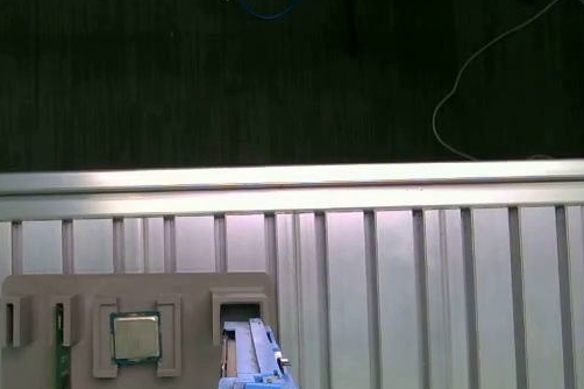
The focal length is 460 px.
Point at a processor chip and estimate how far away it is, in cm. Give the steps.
Position in the image: (136, 330)
Endpoints: (135, 312), (137, 362)
Span in pixels = √((137 - 135)² + (362 - 312)²) = 50 px
Real span ≈ 3.6 cm
Depth = focal length · real span / span in pixels = 460 · 3.6 / 50 = 33.1 cm
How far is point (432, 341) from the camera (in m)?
0.36
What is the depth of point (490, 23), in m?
1.24
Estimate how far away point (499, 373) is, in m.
0.36
